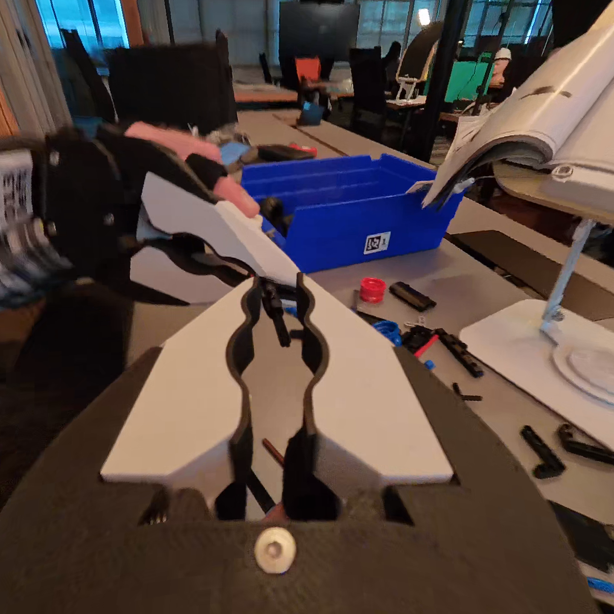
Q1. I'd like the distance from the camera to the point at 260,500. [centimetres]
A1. about 23.4 centimeters

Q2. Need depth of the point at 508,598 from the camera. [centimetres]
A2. about 4.7 centimeters

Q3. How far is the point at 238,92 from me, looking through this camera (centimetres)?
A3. about 175.0 centimeters

